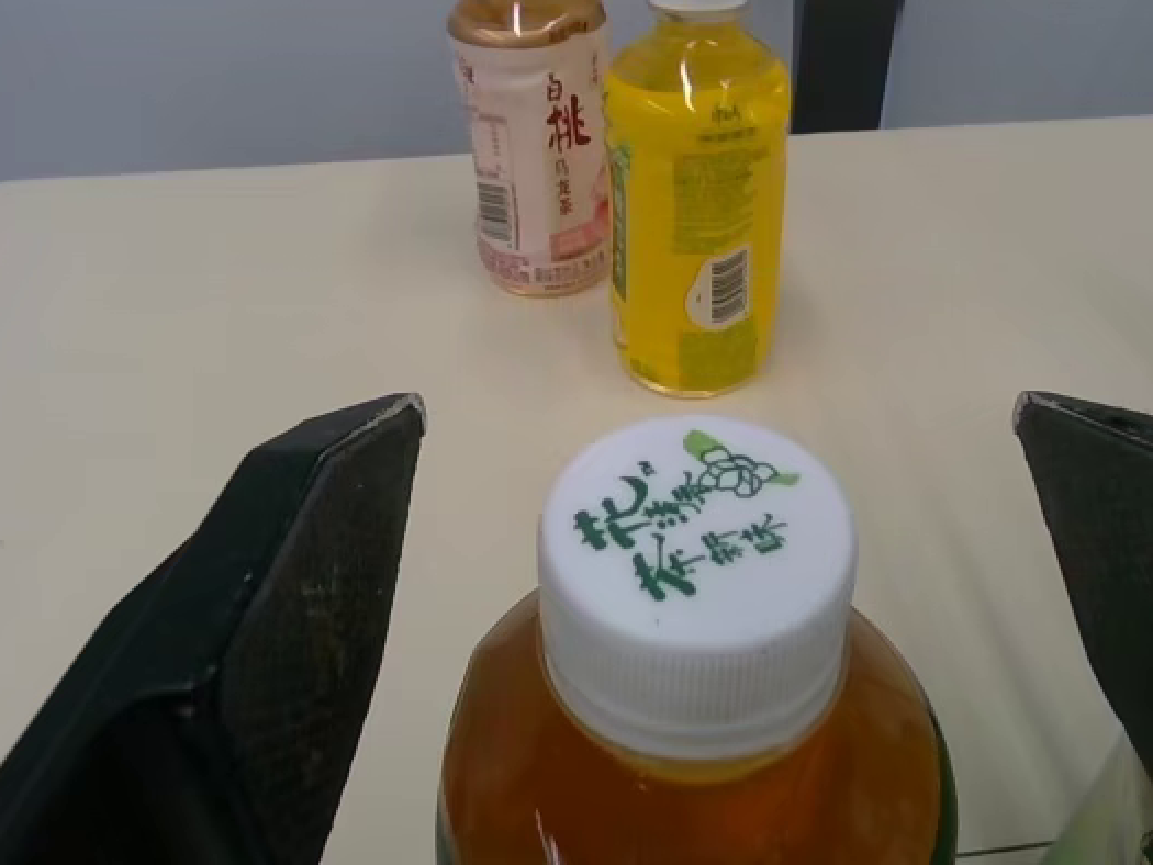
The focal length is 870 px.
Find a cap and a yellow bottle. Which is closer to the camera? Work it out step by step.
Cap: at (699, 541), depth ≈ 7.5 cm
Yellow bottle: at (695, 95), depth ≈ 25.7 cm
Comparison: 7.5 < 25.7
Answer: cap
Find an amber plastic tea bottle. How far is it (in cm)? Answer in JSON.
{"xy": [528, 31], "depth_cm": 31.2}
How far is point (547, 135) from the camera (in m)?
0.330
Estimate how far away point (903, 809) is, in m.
0.083
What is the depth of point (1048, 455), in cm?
9.4
